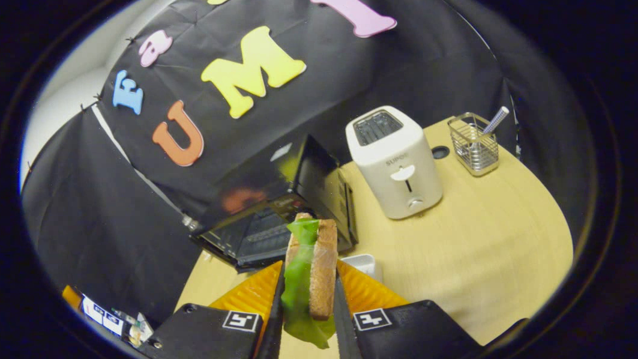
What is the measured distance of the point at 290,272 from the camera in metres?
0.108

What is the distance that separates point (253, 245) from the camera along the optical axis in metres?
0.452

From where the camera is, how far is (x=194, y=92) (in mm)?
605

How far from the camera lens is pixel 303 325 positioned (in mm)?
85

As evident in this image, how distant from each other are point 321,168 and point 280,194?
13.7cm

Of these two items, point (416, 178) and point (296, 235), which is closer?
point (296, 235)

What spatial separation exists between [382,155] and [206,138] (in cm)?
74.4

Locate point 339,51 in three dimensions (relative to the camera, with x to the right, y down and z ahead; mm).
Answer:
(75, -457, 479)

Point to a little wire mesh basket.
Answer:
[473, 143]

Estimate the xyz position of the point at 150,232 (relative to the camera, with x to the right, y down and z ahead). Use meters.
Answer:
(-0.858, 0.299, 0.669)

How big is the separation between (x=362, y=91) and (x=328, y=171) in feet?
1.179

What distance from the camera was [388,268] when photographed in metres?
0.285

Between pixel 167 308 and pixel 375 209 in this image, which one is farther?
pixel 167 308

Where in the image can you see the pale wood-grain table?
(491, 254)

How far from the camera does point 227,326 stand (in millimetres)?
49

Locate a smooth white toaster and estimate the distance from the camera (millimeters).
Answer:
(394, 161), 278 millimeters

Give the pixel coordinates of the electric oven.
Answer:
[274, 207]

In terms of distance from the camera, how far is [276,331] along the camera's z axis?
61mm

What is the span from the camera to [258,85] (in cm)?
58.5

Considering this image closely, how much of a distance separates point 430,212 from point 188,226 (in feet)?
1.982

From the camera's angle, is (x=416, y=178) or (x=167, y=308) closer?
(x=416, y=178)

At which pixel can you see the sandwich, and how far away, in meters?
[313,266], 0.109 meters
